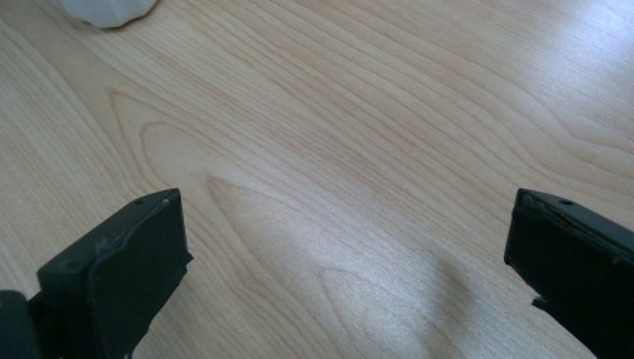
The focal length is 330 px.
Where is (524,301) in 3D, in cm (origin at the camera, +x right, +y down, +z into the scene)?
(7.1, 4.2, 11.0)

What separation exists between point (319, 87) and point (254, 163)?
0.166 ft

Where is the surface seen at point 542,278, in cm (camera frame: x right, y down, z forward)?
(5.2, 2.3, 7.5)

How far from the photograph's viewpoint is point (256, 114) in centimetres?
14.7

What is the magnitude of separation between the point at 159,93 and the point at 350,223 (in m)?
0.11

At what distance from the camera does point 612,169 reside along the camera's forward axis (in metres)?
0.14

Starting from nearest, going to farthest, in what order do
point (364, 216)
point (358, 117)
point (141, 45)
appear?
point (364, 216) → point (358, 117) → point (141, 45)

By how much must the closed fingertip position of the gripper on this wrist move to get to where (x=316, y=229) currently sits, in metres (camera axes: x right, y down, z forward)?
(-0.009, 0.012, 0.009)

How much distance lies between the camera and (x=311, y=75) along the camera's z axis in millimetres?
160

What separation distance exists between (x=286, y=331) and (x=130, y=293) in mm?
56

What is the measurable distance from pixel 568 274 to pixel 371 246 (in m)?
0.06

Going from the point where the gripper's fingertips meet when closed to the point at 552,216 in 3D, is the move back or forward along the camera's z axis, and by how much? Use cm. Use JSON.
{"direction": "back", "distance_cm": 4.1}

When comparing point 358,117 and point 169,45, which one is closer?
point 358,117

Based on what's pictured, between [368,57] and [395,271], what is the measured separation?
0.11 m

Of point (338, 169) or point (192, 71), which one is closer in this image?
point (338, 169)

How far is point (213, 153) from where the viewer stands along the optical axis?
0.14m

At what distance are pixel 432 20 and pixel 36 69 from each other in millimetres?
209

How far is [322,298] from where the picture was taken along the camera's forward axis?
0.11 metres

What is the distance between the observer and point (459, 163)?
0.14m

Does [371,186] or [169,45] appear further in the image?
[169,45]

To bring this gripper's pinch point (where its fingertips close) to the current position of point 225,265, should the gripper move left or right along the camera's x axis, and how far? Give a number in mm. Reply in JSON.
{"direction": "left", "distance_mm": 41}

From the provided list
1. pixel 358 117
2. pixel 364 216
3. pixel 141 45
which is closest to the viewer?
pixel 364 216

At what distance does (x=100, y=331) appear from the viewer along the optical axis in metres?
0.06

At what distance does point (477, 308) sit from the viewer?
4.26 inches

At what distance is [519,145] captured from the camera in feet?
0.46

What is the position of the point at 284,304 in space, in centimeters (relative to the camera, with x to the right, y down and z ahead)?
(-1.1, 4.2, 10.8)

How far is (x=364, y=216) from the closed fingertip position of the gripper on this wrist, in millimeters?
17
